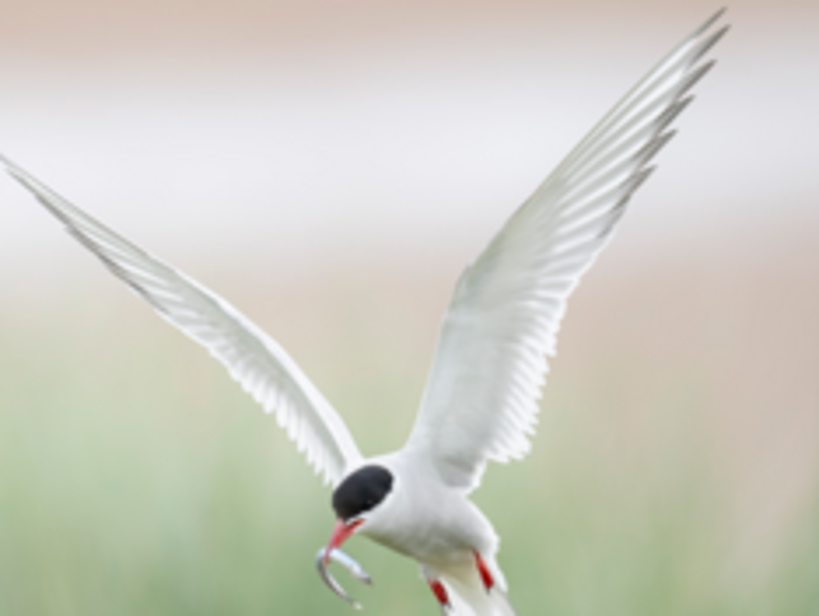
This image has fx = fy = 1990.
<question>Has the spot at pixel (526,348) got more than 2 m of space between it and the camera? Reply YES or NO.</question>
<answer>NO</answer>
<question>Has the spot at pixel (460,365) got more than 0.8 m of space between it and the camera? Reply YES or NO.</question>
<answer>YES</answer>
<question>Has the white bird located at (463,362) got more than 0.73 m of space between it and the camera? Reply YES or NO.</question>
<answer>YES</answer>
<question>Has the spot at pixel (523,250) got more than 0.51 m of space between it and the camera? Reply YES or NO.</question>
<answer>YES</answer>
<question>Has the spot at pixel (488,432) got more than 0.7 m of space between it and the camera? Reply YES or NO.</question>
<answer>YES</answer>
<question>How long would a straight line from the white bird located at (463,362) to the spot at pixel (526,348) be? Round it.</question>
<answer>about 0.04 m</answer>
